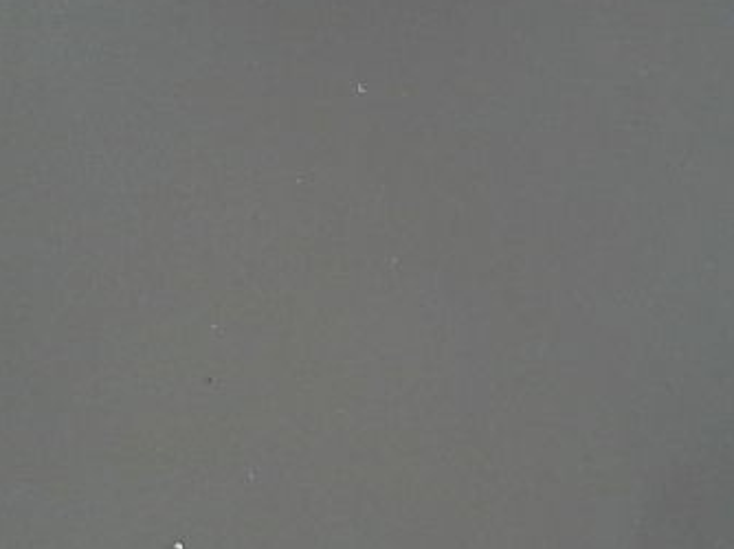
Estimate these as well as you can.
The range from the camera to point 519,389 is 0.369 m.
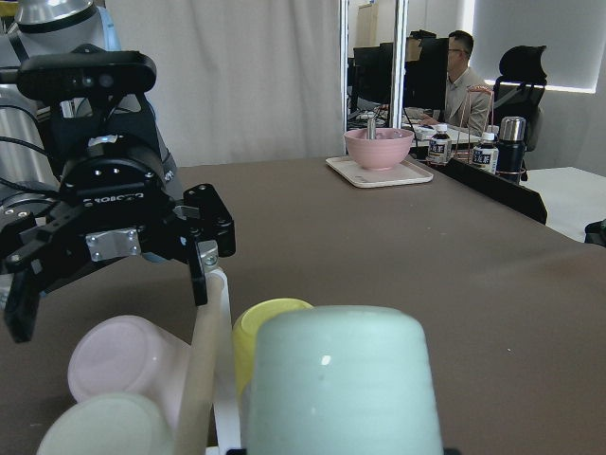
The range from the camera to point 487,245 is 0.752 m.
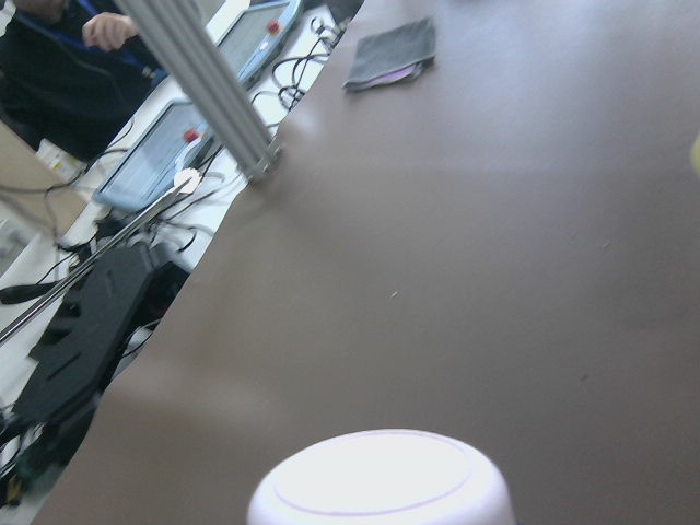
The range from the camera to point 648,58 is 0.550 m.
